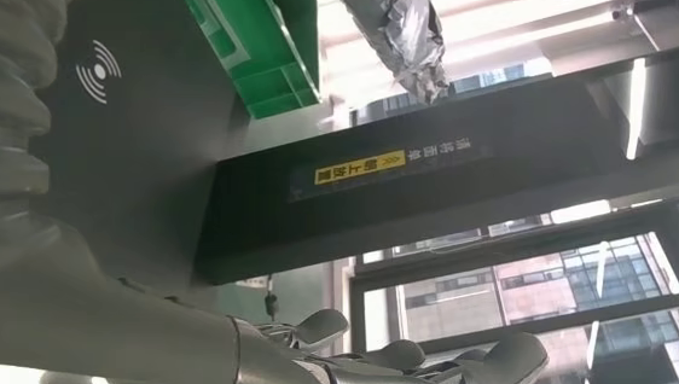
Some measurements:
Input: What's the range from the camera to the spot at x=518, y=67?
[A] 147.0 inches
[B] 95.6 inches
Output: A
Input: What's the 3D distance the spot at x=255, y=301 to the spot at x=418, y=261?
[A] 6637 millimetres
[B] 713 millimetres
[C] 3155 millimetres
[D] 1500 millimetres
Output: C
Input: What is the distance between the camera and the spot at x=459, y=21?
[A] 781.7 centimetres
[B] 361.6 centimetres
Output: B
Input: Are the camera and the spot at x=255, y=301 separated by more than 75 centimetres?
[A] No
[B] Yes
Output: A
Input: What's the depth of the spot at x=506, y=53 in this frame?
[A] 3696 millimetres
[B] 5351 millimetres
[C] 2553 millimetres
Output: A
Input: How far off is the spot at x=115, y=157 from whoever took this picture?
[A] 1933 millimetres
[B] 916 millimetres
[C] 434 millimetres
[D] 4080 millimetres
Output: C
